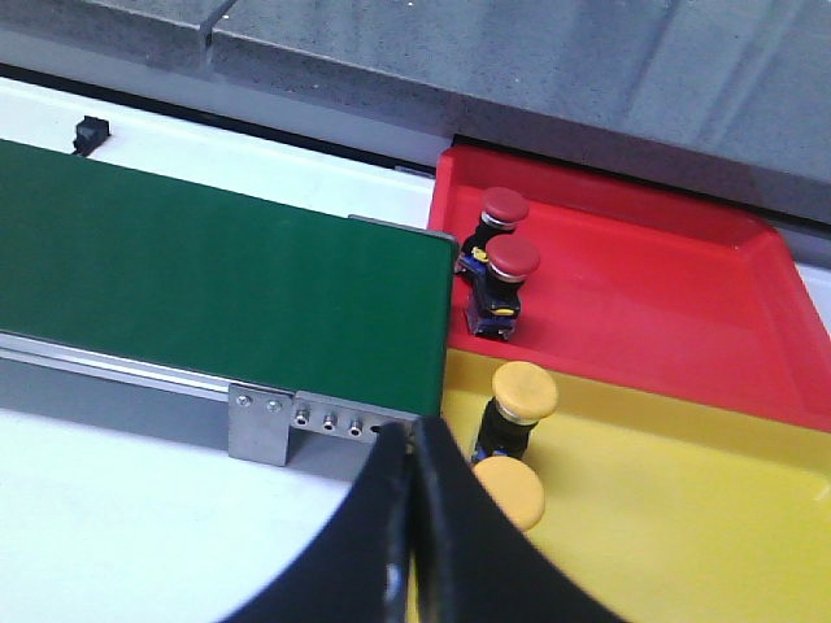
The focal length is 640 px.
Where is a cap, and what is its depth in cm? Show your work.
Position in the image: (512, 483)
Edges: (491, 457), (539, 518)
Size in pixels = √((539 - 491)² + (518 - 457)²) = 78 px
Actual size ≈ 3.6 cm
Distance from the camera = focal length · actual size / size in pixels = 640 · 3.6 / 78 = 29.5 cm
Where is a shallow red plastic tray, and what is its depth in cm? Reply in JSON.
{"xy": [665, 292], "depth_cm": 55.5}
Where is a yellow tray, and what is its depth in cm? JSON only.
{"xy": [688, 512], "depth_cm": 40.3}
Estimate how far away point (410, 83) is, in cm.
54.2
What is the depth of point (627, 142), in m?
0.55
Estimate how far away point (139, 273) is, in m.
0.36
